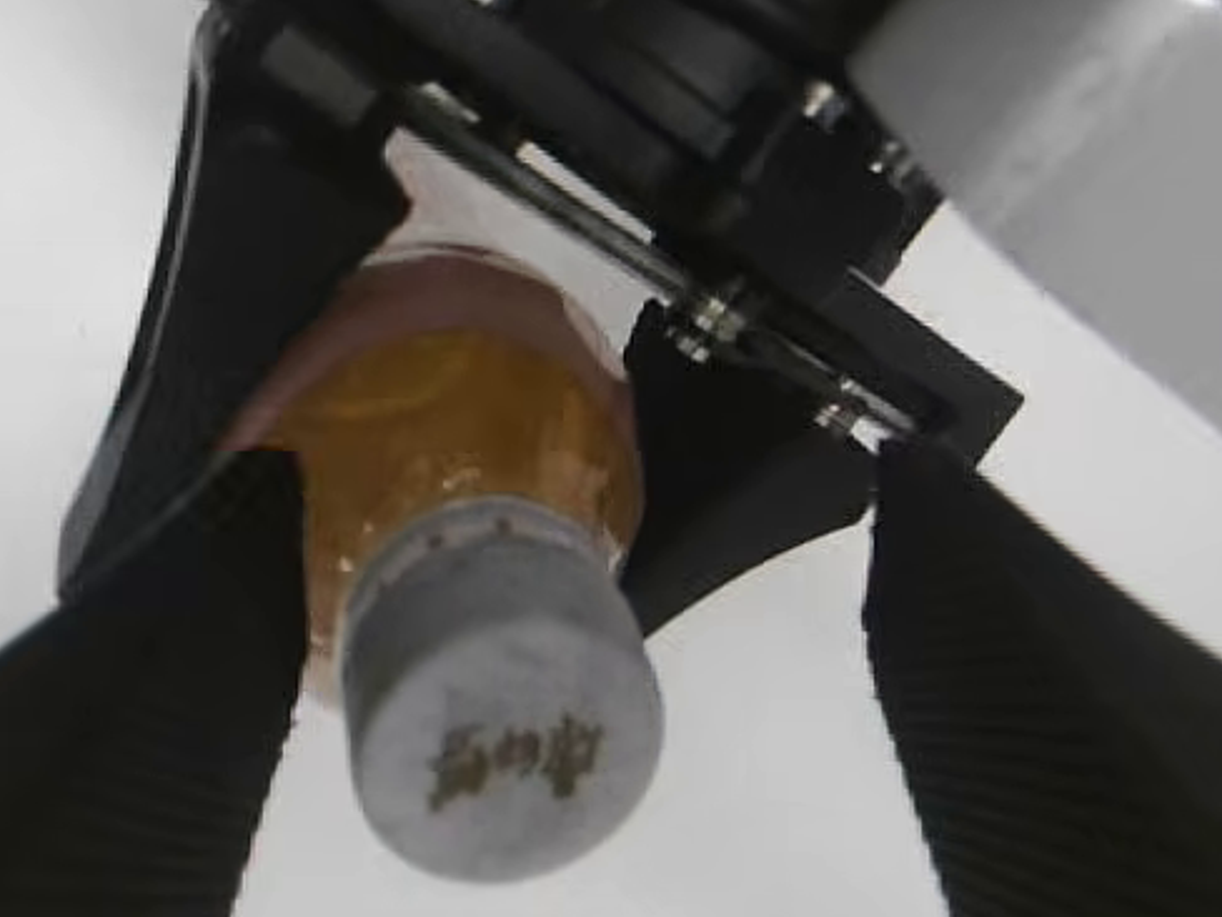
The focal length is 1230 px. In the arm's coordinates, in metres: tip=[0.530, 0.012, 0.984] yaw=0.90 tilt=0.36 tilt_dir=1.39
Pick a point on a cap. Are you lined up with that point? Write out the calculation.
Cap: at (504, 697)
Where the gripper would land: (597, 542)
Gap right in the picture: about -0.015 m
Gap up in the picture: about -0.004 m
Picture right, in the arm's axes = (cos(yaw), sin(yaw)) = (cos(0.90), sin(0.90)) = (0.622, 0.783)
Picture up, in the arm's axes = (-sin(yaw), cos(yaw)) = (-0.783, 0.622)
Move = gap right * picture right + gap up * picture up = -0.015 * (0.622, 0.783) + (-0.004) * (-0.783, 0.622) = (-0.006, -0.014) m
New position = tip + move = (0.530, 0.012) + (-0.006, -0.014) = (0.524, -0.002) m
Distance to move = sqrt((-0.006)^2 + (-0.014)^2) = 0.015 m
Lined up (within 0.02 m)? 0.015 < 0.02, so yes
